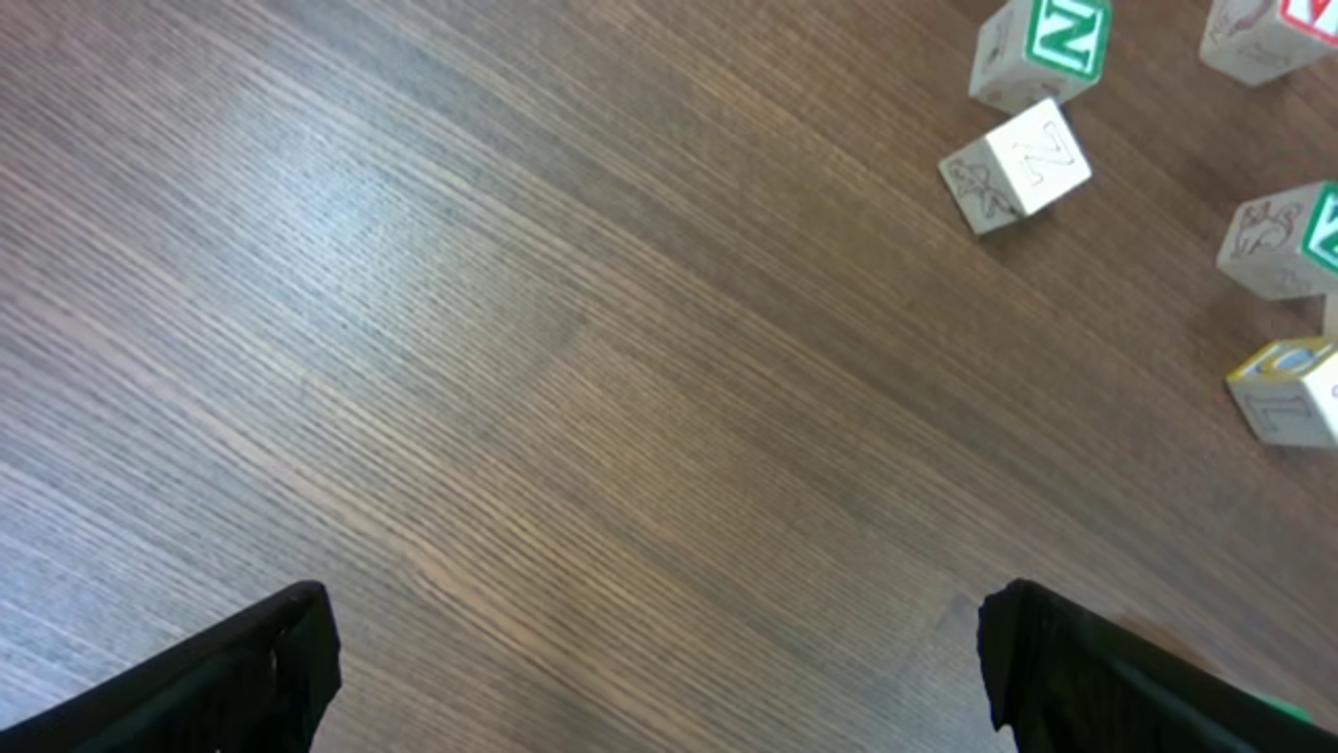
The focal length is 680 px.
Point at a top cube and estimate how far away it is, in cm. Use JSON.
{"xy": [1042, 38], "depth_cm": 22.7}
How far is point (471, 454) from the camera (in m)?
0.218
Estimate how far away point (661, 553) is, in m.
0.227
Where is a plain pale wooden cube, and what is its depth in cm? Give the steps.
Pixel: (1014, 168)
Opposite edges: (993, 132), (1038, 207)
Span in pixels = √((1038 - 993)² + (207 - 132)²) = 87 px
True span ≈ 2.9 cm
Distance from the camera = focal length × true span / span in pixels = 680 × 2.9 / 87 = 22.7 cm
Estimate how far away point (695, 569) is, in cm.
22.9
